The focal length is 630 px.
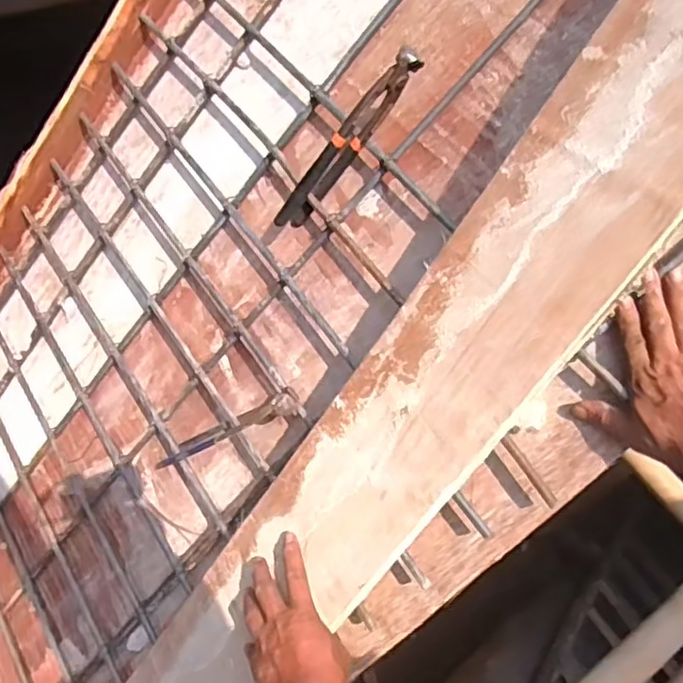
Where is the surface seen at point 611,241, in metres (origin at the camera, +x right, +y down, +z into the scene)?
(0.192, -0.071, 0.449)

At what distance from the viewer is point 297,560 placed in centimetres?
59.7

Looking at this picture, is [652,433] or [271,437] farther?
[271,437]

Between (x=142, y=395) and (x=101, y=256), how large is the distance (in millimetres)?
237

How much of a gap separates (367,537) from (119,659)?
483mm

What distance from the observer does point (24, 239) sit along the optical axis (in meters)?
1.005

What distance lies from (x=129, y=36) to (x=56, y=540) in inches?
28.19

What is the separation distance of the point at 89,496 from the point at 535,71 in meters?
0.761

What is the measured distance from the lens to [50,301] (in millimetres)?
968

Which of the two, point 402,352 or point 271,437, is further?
point 271,437

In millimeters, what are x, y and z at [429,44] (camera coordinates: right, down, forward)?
(95, -320, 680)

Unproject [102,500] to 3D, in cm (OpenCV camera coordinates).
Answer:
(-33.1, 22.0, 87.1)

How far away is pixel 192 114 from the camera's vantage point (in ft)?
2.732

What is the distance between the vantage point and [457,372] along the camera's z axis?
519 mm

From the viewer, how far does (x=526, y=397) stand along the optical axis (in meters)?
0.471

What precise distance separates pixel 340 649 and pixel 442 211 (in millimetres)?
420

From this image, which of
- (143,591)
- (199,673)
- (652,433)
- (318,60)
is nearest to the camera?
(652,433)

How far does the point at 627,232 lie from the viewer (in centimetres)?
44.1

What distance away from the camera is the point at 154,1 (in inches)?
34.23

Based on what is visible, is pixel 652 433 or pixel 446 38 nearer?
pixel 652 433

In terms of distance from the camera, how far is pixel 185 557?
773mm

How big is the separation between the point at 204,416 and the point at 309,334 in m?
0.185

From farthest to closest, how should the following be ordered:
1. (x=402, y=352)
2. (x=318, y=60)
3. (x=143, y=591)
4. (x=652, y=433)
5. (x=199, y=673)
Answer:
(x=143, y=591) → (x=318, y=60) → (x=199, y=673) → (x=402, y=352) → (x=652, y=433)
